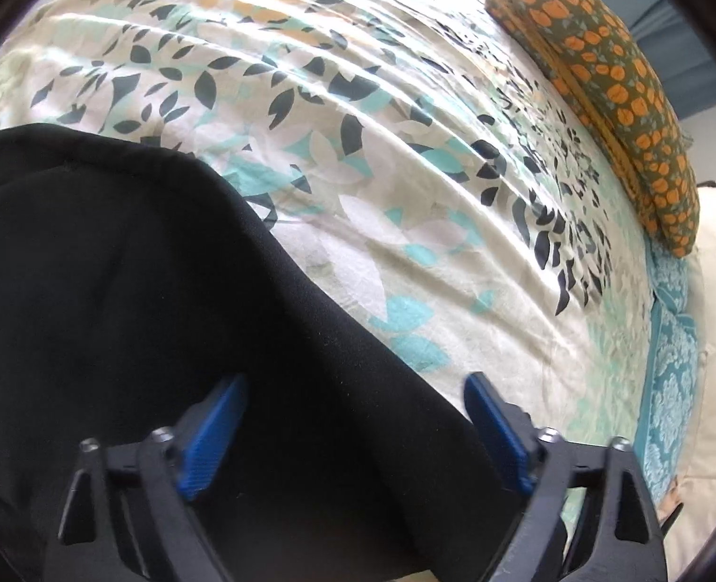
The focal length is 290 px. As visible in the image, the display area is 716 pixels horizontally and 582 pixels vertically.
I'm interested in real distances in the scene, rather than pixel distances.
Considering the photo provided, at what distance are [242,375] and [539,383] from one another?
0.762ft

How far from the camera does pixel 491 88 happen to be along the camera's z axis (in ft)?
0.862

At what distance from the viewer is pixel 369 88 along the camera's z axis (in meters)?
0.171

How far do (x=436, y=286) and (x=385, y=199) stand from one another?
0.059 metres

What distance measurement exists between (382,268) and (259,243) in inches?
2.82

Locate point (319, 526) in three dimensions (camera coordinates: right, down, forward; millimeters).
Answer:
(-18, 111, 104)

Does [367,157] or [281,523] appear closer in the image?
[281,523]

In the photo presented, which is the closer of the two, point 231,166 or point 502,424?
point 502,424

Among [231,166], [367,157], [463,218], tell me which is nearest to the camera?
[231,166]

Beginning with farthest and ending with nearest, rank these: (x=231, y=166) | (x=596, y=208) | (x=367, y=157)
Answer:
(x=596, y=208) → (x=367, y=157) → (x=231, y=166)

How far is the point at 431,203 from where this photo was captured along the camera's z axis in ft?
0.575

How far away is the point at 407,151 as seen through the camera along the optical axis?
17.1 cm

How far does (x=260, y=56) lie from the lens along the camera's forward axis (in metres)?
0.140

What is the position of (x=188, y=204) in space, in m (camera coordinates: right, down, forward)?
(-0.075, -0.039, 0.110)

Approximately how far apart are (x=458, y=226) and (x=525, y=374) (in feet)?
0.426

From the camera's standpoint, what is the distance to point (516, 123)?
0.270m

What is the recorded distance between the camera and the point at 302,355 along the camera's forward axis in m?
0.117

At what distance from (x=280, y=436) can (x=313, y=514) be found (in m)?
0.044

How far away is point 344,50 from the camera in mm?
172

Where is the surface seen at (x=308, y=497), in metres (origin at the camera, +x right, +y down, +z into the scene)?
(-0.022, 0.093, 0.107)

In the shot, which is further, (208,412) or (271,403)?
(271,403)

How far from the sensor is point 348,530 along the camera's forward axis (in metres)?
0.108

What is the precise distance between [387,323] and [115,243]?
13.9 cm
